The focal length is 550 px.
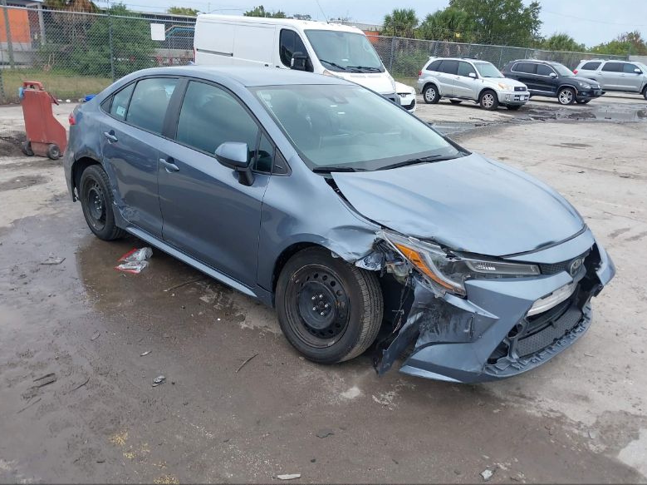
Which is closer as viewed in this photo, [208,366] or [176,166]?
[208,366]

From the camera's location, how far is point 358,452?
277 cm

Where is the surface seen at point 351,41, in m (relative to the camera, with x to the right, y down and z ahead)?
(0.64, -4.57, 12.45)

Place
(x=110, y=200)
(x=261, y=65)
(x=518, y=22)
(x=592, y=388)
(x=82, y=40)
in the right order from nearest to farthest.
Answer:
(x=592, y=388)
(x=110, y=200)
(x=261, y=65)
(x=82, y=40)
(x=518, y=22)

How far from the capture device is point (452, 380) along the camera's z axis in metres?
2.94

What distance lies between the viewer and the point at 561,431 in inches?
117

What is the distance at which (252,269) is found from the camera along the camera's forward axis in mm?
3674

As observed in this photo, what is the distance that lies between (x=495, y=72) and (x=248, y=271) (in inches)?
747

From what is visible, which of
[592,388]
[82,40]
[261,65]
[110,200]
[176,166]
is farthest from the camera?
[82,40]

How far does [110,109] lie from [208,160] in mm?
1686

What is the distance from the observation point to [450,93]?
800 inches

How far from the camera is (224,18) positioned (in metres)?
12.8

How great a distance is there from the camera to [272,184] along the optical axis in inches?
138

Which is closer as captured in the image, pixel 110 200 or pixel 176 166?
pixel 176 166

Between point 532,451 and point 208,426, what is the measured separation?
1689mm

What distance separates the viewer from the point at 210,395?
125 inches

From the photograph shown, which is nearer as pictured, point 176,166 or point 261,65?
point 176,166

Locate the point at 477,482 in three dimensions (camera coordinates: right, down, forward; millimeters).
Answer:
(729, 1135, 2619)

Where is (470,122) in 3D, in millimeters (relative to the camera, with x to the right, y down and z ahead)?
(4197, -3414, 15618)

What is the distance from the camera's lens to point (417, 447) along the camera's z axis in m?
2.83

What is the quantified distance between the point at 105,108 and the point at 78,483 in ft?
11.6

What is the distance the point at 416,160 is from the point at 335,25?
9753 millimetres

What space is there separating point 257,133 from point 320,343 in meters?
1.44
